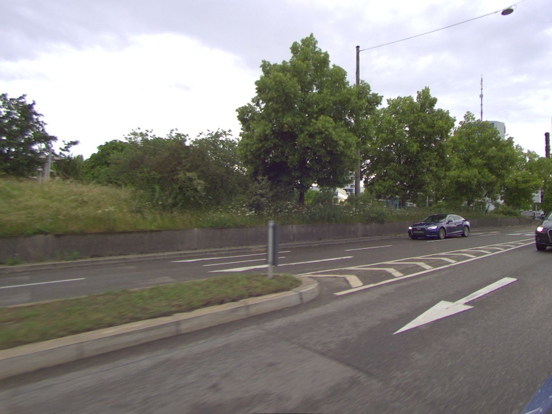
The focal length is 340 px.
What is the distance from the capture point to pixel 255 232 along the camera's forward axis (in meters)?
15.8

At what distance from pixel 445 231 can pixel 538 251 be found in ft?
22.5

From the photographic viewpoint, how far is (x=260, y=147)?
1797cm

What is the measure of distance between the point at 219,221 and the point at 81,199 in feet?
17.9

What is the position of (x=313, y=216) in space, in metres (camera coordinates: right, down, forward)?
(2.06, 0.52, 18.44)

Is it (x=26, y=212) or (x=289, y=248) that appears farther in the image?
(x=289, y=248)

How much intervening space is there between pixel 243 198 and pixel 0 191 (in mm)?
9617

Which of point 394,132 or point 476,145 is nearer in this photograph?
point 394,132

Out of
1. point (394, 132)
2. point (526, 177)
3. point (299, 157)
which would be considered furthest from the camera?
point (526, 177)

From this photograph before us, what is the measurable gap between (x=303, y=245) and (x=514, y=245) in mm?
8711

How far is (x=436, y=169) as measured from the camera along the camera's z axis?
2351cm

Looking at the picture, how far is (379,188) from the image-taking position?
2397cm

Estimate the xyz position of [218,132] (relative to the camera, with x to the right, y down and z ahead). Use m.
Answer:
(-3.88, -4.85, 23.19)

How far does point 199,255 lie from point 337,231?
8589 mm

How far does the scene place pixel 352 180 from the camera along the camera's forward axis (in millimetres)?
19068

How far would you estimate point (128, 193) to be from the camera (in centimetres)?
1639

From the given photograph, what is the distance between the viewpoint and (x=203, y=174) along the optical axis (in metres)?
16.0

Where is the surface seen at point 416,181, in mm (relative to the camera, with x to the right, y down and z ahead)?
(10382, -1804, 24835)

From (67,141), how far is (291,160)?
35.5 metres

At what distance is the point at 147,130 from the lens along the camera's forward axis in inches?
863

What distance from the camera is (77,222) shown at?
1216 centimetres

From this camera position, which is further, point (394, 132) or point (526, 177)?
point (526, 177)

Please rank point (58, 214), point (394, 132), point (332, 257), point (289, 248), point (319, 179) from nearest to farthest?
1. point (332, 257)
2. point (58, 214)
3. point (289, 248)
4. point (319, 179)
5. point (394, 132)
